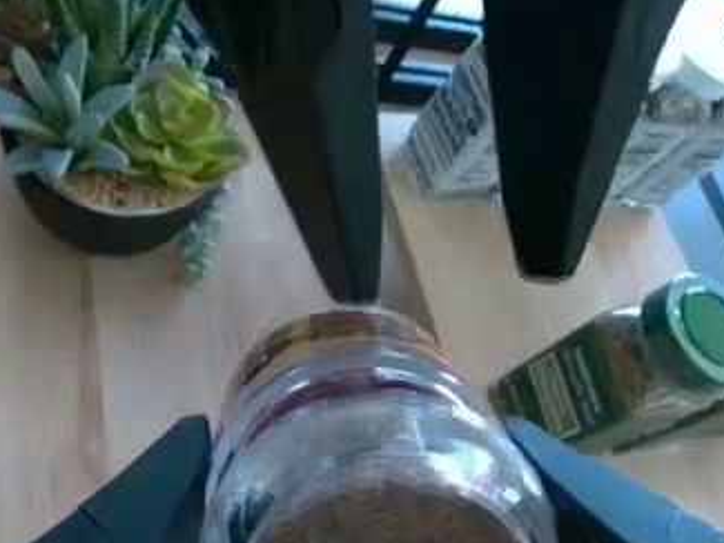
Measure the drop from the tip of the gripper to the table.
The drop is 217mm.
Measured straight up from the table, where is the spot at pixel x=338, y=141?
Its height is 240mm.
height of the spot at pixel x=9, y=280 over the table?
Its height is 0mm.
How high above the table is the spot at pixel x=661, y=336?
Its height is 145mm.
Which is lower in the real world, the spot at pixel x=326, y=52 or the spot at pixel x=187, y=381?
The spot at pixel x=187, y=381 is lower.
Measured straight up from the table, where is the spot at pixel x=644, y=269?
Its height is 46mm.
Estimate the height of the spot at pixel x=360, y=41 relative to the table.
It's 250mm up.
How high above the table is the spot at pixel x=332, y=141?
Its height is 240mm.
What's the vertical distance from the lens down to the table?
It's 313mm up.
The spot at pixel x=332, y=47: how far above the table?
Its height is 249mm.
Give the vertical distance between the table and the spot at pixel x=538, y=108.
It's 236mm up.
